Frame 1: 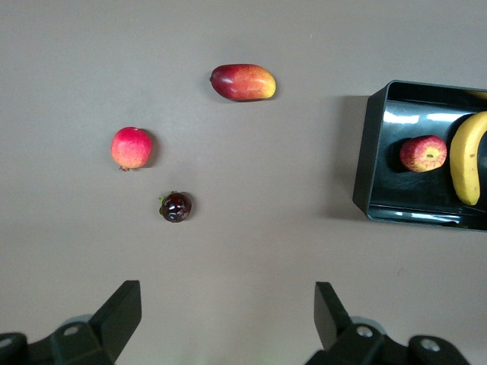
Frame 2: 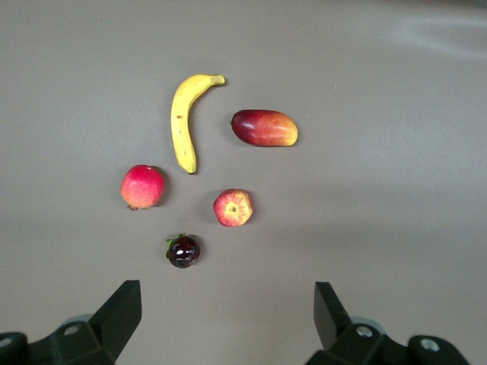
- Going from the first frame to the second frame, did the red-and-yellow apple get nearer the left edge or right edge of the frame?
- Left edge
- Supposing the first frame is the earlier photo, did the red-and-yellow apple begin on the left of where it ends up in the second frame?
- No
